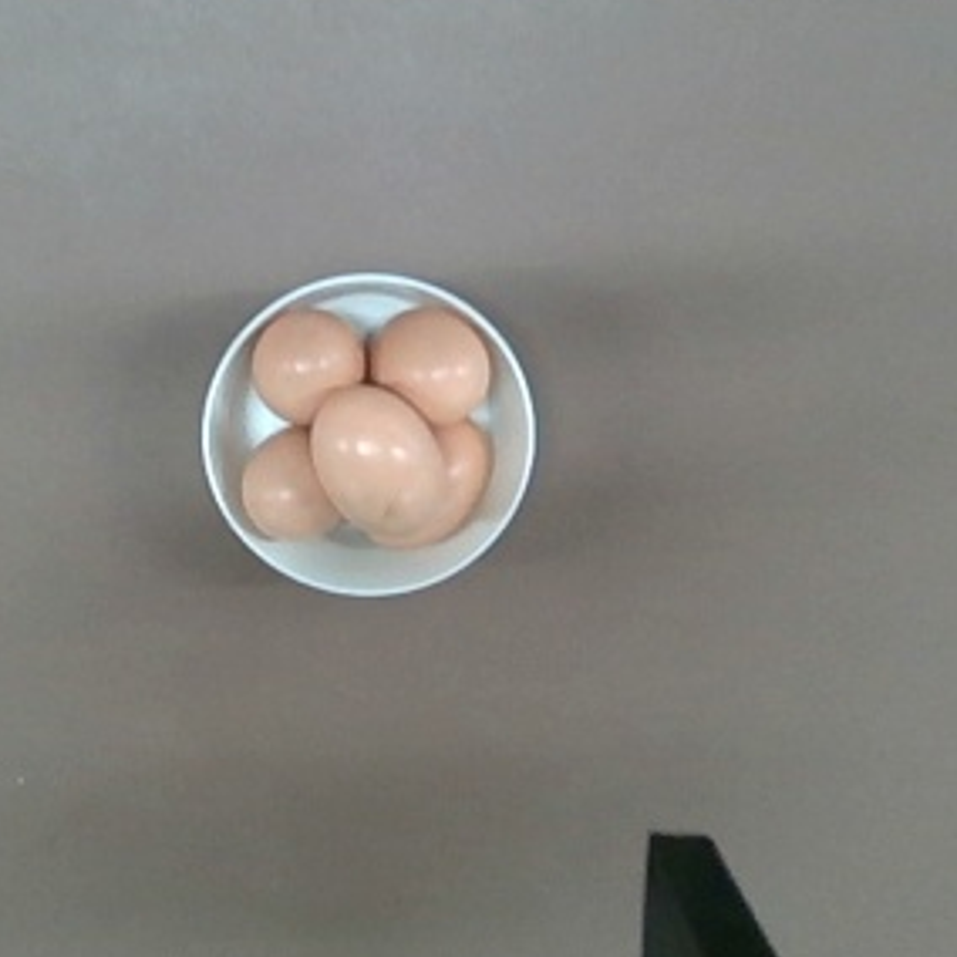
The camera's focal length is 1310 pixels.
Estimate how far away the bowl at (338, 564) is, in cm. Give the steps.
Actual span ≈ 12.1 cm
Edges: (203, 434), (534, 434)
Apparent span = 534 − 203 = 331 px
Distance = focal length × actual span ÷ apparent span = 1310 × 12.1 ÷ 331 = 47.9 cm
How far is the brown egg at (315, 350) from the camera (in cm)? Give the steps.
Actual span ≈ 4.1 cm
Edges: (259, 396), (349, 324)
Apparent span = √((349 − 259)² + (396 − 324)²) = 115 px
Distance = focal length × actual span ÷ apparent span = 1310 × 4.1 ÷ 115 = 46.7 cm
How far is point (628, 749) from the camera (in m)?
0.546
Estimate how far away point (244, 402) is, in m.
0.489
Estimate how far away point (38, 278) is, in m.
0.503
